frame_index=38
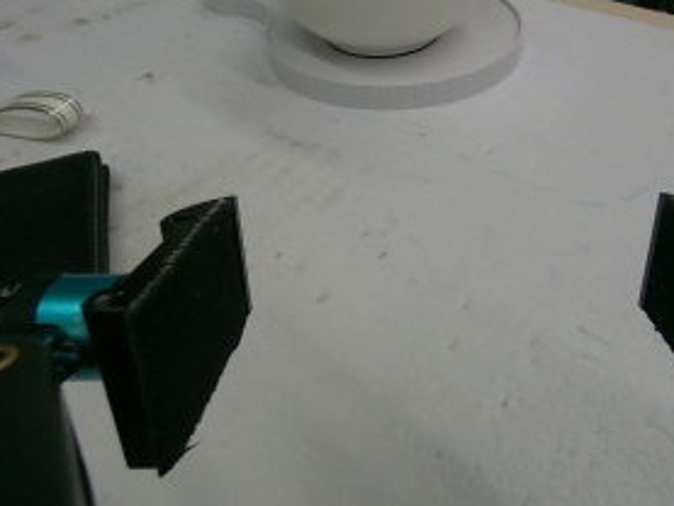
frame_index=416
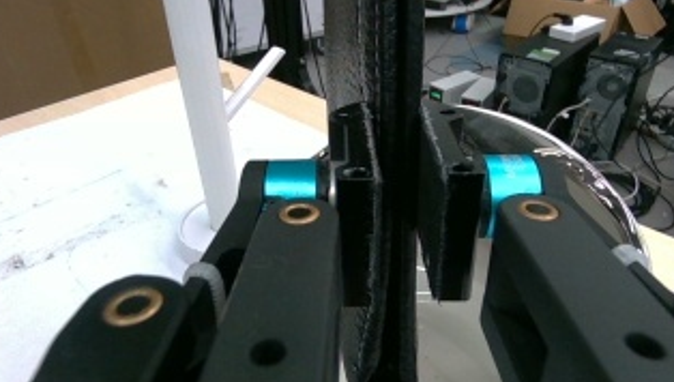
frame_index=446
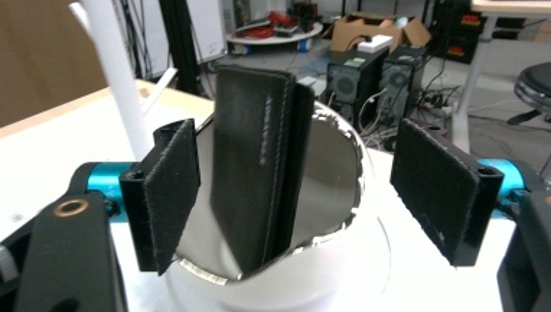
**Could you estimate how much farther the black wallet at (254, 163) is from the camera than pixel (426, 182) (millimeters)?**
Approximately 63 mm

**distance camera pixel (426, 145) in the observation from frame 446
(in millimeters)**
Approximately 97 mm

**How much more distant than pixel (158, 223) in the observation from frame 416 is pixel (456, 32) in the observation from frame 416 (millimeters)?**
Approximately 2280 mm

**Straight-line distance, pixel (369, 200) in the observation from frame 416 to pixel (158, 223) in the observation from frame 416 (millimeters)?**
Approximately 250 mm

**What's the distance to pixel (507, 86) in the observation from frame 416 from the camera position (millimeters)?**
Approximately 1364 mm

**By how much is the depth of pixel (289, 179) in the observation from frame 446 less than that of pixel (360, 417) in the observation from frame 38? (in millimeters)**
27 mm

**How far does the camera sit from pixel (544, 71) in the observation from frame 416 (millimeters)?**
Approximately 1256 mm

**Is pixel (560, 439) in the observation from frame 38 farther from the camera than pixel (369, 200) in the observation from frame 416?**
Yes

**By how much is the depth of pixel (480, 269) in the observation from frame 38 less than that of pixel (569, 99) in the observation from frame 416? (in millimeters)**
1207 mm

